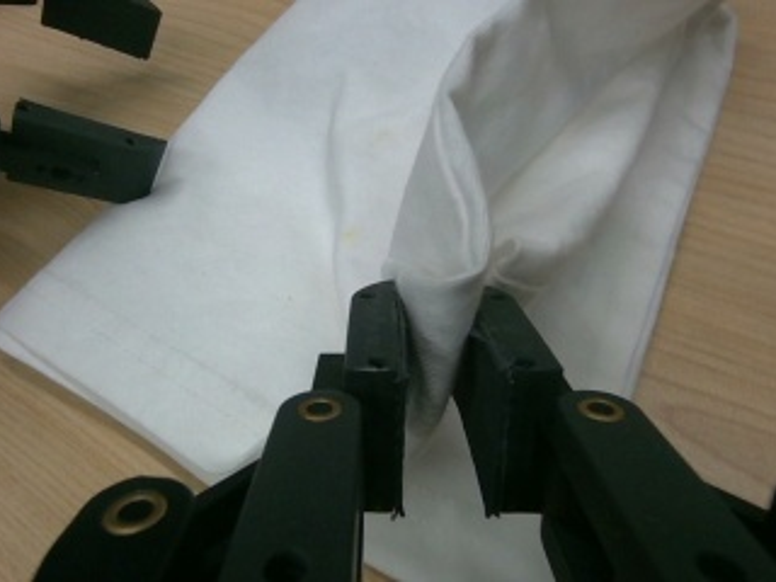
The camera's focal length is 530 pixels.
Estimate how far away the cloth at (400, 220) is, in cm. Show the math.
Real size ≈ 16.2 cm
Endpoints: (184, 125), (647, 330)
Size in pixels = √((647 - 184)² + (330 - 125)²) = 506 px
Distance from the camera = focal length × real size / size in pixels = 530 × 16.2 / 506 = 17.0 cm
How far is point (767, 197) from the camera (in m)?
0.153
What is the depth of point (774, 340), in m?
0.131
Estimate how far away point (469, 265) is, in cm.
9.2
